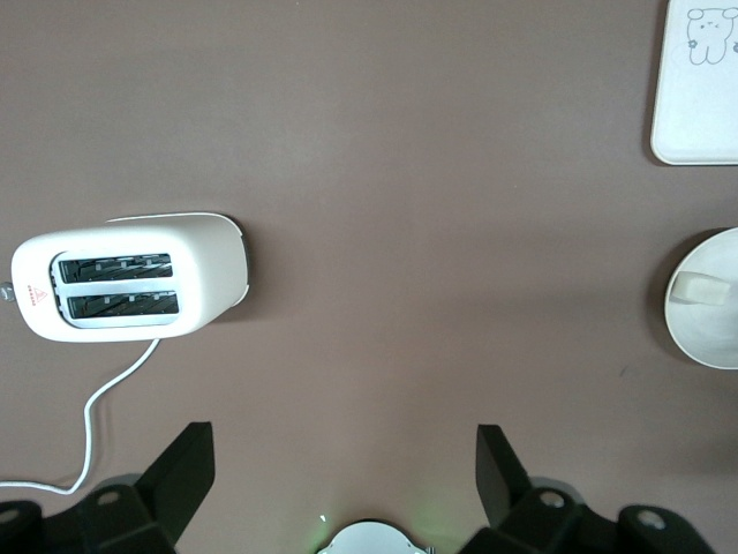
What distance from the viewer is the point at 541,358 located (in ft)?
2.129

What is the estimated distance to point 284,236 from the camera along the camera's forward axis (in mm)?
626

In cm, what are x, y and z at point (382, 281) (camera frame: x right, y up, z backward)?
(1.4, 0.1, -63.4)

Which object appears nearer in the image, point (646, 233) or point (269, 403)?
point (646, 233)

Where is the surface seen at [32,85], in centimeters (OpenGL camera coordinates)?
(-45.7, 26.3, -59.6)

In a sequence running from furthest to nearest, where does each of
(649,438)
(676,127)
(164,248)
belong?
1. (649,438)
2. (676,127)
3. (164,248)

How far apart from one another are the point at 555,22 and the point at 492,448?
0.592m

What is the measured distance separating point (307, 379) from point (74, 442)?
402 mm

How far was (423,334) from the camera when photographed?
2.127 feet

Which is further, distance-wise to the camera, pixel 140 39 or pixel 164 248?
pixel 140 39

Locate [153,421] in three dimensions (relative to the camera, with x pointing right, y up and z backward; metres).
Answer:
(-0.345, -0.221, -0.701)

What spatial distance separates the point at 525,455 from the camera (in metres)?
0.684

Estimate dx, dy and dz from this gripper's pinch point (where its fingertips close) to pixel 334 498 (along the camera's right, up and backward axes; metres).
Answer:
(-0.050, -0.285, -0.551)

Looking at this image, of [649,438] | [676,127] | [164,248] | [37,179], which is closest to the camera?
[164,248]

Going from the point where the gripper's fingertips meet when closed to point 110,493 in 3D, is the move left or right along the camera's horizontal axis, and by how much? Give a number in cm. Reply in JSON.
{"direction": "left", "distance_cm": 5.4}

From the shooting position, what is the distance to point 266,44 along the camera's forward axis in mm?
572

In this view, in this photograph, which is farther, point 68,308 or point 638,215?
point 638,215

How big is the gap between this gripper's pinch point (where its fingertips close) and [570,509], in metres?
0.084

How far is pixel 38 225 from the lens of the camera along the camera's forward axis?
0.639 metres

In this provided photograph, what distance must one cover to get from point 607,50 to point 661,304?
348 millimetres

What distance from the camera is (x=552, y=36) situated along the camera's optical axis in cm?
55.5

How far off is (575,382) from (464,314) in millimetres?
197

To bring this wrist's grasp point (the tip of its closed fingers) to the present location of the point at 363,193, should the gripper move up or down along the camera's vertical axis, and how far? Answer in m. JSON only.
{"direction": "up", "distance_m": 0.183}

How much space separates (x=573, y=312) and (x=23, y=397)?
2.795 feet

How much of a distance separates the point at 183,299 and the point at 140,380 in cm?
27.9

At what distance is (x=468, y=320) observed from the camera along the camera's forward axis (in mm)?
641

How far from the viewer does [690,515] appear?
69.4 cm
